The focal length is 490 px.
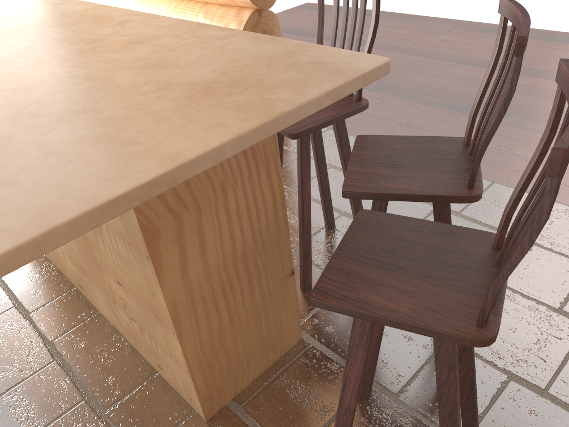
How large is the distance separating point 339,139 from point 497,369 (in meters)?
1.14

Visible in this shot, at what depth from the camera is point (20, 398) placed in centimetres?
207

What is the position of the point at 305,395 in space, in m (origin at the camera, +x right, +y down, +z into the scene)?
(0.08, 0.72, 1.94)

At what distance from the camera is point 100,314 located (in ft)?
7.98

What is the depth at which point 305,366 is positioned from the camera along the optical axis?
2053 mm

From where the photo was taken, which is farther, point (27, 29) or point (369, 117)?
point (369, 117)

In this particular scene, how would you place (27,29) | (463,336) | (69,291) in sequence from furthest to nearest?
(69,291)
(27,29)
(463,336)

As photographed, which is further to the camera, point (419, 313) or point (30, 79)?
point (30, 79)

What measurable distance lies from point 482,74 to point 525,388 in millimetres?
3310

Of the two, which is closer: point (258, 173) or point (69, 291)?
point (258, 173)

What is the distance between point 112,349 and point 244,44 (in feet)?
4.88

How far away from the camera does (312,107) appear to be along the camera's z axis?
3.80 ft

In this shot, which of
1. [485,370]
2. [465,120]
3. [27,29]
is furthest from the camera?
[465,120]

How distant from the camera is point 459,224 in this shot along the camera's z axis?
8.90 ft

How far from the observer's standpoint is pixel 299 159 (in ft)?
6.92

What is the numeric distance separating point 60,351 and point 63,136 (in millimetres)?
1494

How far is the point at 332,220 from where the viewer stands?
2774 mm

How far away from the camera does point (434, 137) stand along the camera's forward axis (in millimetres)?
1771

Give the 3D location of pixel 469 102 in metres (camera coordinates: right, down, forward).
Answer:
(1.49, -0.89, 3.97)

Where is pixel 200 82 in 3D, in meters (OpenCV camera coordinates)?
(-0.22, -0.35, 1.32)

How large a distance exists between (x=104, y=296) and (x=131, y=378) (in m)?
0.38

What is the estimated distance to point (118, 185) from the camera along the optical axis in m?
0.91

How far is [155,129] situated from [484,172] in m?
2.54
